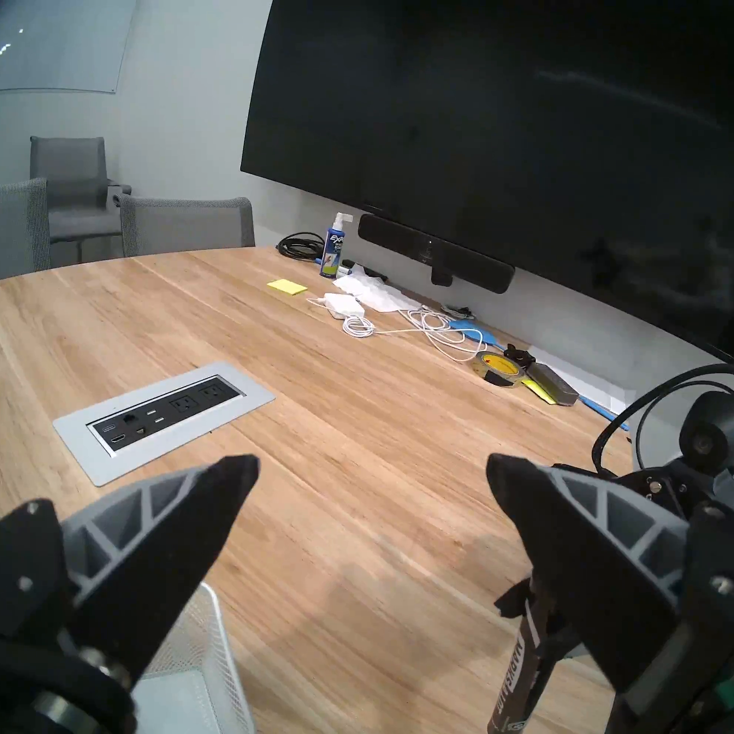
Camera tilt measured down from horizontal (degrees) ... 29°
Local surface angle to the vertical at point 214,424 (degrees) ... 90°
